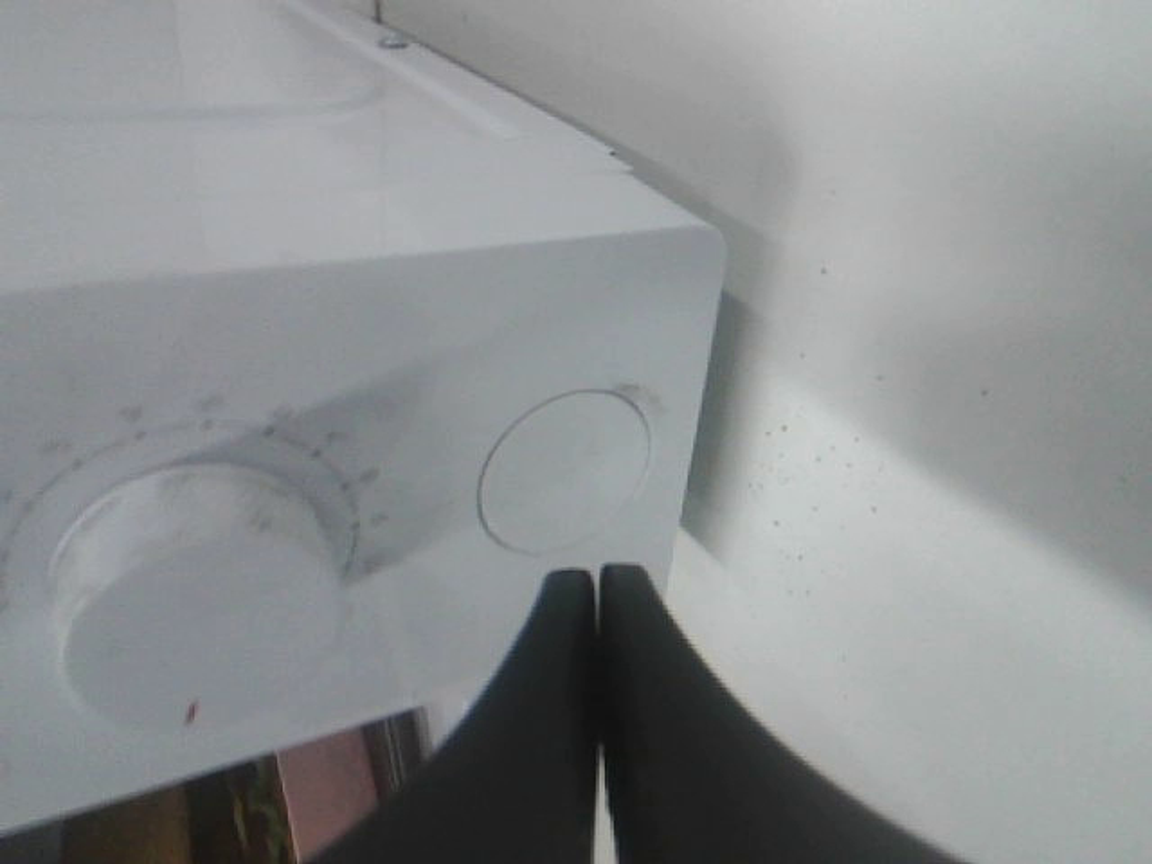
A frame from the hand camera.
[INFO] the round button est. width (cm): 3
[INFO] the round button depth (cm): 16
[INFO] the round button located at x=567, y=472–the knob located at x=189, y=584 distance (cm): 7
